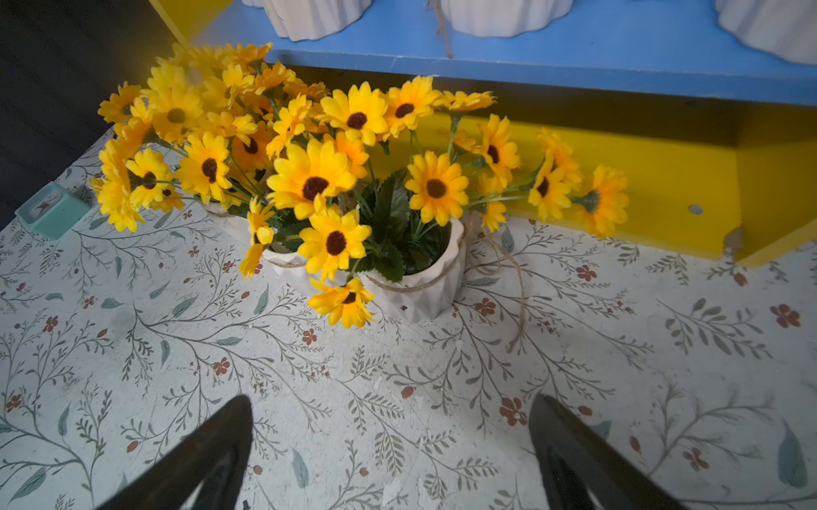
The floor pot at column 415, row 292: left or right of the hand?
right
Approach-axis distance from fingertips to the floor pot at column 415, row 292, please. Use cm.
10.6 cm
